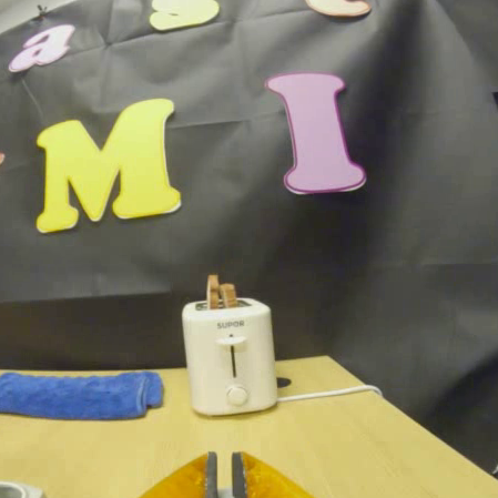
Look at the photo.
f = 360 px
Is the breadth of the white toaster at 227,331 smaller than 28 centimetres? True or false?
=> True.
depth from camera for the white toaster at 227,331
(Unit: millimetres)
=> 465 millimetres.
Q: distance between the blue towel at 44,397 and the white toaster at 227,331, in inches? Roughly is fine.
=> 13 inches.
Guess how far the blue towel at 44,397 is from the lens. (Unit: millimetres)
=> 515 millimetres.
